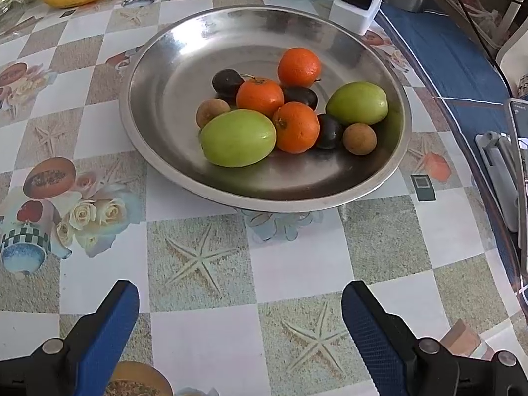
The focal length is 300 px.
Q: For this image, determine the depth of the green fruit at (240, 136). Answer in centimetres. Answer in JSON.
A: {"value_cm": 19.5}
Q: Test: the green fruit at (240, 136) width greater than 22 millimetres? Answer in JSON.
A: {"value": true}
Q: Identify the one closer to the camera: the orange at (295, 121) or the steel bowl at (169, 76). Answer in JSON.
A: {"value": "orange"}
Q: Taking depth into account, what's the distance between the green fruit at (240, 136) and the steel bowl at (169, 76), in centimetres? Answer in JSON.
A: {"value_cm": 11.5}
